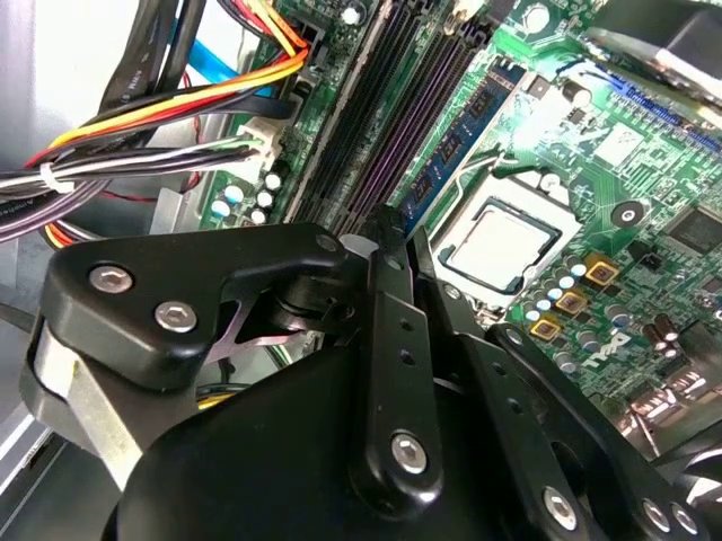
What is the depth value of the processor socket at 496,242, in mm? ~185 millimetres
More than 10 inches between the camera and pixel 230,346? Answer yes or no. no
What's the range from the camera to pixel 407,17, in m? ~0.138 metres
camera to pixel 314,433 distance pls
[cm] ~7.0 centimetres
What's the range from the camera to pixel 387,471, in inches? ~2.4 inches
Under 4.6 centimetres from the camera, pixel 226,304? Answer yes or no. no
